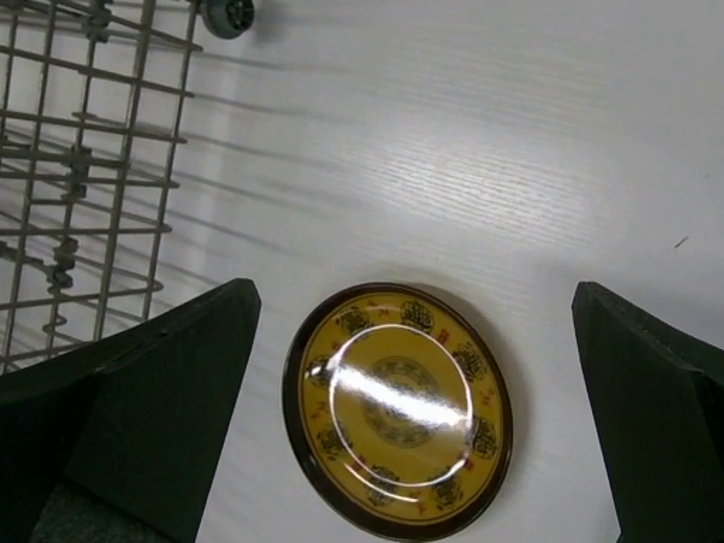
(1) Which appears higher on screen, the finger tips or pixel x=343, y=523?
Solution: the finger tips
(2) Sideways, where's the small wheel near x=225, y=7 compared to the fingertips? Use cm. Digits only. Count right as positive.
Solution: -12.6
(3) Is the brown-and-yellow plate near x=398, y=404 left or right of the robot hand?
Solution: left
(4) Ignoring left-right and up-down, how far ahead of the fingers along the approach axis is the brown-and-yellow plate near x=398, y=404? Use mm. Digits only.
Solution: 49
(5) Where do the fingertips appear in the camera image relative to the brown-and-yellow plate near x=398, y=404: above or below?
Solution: above
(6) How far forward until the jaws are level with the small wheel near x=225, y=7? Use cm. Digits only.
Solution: 24.2
